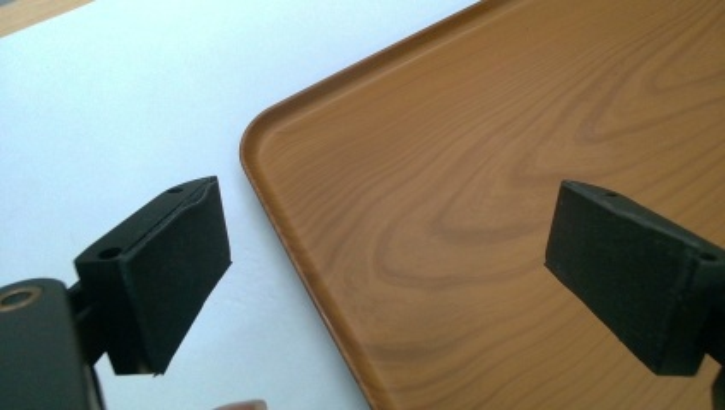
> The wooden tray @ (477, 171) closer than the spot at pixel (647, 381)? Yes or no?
no
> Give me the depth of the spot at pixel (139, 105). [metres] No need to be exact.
~0.27 metres
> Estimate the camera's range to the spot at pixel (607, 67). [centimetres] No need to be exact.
~24 centimetres
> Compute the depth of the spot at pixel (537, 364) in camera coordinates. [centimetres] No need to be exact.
~17 centimetres
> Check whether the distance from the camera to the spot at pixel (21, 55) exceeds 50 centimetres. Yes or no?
no
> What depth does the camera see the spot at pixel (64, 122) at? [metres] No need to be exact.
~0.27 metres
